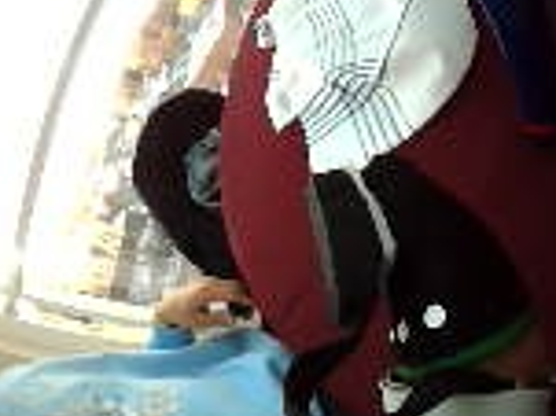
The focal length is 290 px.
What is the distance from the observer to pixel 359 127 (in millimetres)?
270

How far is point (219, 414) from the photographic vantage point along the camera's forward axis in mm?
251

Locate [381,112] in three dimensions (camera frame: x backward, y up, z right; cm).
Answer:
(-25.1, 8.5, 9.6)

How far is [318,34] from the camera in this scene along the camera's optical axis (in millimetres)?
328

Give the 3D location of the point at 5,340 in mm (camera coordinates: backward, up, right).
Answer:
(-819, -635, -1151)

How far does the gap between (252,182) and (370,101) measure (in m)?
0.194

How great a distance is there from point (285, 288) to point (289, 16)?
1.289ft

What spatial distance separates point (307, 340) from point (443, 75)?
249 millimetres

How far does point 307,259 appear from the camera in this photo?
0.907 ft

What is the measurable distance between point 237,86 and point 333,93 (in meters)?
0.301

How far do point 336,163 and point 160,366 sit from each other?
35.7cm

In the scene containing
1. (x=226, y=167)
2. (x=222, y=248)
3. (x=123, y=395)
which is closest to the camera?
(x=123, y=395)

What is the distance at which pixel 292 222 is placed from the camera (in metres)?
0.309

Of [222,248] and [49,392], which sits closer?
[49,392]

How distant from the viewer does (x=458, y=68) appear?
191mm

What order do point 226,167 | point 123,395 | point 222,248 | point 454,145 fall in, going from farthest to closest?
point 222,248
point 226,167
point 123,395
point 454,145

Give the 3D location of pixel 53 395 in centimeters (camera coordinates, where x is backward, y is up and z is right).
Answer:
(-23.1, -23.4, -24.8)

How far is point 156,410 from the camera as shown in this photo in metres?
0.254

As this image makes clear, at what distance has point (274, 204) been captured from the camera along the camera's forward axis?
344 mm

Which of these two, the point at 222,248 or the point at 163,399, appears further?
the point at 222,248

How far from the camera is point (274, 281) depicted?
306 mm

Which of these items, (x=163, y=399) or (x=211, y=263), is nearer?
(x=163, y=399)

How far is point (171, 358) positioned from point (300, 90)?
40.8 cm
